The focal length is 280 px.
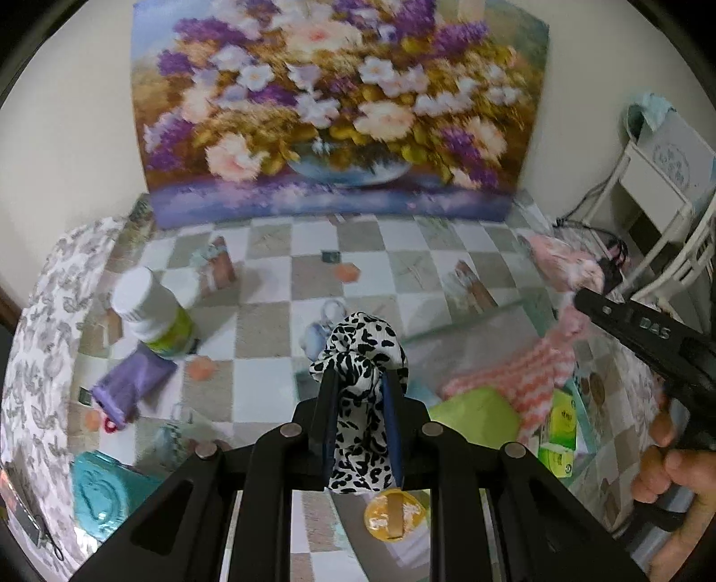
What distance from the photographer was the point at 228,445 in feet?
0.716

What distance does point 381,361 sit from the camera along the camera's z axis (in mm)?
125

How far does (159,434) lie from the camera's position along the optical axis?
20.8 centimetres

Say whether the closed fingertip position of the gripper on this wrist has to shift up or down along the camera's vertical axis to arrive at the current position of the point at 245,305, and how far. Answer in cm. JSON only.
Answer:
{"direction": "up", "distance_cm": 3.6}

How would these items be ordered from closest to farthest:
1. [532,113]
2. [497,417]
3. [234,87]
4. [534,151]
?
1. [497,417]
2. [234,87]
3. [532,113]
4. [534,151]

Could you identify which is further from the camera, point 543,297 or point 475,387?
point 543,297

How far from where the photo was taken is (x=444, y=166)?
35.1cm

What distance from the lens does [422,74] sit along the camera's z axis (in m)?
0.250

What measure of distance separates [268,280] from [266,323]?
0.059 metres

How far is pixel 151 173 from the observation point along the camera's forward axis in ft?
0.925

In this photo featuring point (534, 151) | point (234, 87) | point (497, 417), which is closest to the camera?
point (497, 417)

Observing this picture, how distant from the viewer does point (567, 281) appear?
0.541 feet

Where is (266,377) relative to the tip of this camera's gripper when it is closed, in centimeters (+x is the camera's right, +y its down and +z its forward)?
(-9.0, 3.5, 12.8)

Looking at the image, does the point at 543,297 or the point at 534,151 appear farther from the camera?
the point at 534,151

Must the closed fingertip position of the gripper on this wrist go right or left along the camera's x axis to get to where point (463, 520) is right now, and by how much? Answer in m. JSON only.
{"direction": "right", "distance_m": 0.023}

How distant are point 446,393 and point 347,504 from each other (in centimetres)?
14.1

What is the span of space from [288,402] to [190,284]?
0.200 m

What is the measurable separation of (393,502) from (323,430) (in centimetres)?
17.6

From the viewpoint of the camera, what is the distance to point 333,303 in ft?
1.015

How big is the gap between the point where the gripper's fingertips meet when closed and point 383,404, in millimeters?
29

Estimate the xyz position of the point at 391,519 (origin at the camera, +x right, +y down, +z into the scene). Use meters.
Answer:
(0.030, 0.180, 0.180)

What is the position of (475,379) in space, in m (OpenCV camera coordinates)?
(0.120, 0.073, 0.254)

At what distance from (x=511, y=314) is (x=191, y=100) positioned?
0.502m

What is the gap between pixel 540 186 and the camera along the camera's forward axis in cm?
46.0

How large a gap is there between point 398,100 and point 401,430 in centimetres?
36.6

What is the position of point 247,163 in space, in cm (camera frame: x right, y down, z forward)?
(-14.6, -19.4, 31.2)

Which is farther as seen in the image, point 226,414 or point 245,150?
point 245,150
